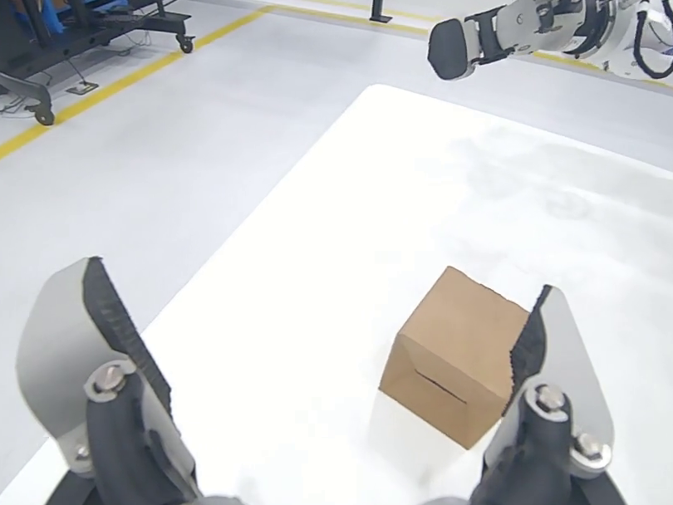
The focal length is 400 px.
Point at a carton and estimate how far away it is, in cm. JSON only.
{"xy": [459, 364], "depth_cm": 24.3}
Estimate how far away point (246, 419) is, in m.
0.286
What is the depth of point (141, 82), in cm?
200.2
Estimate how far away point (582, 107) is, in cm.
216.7
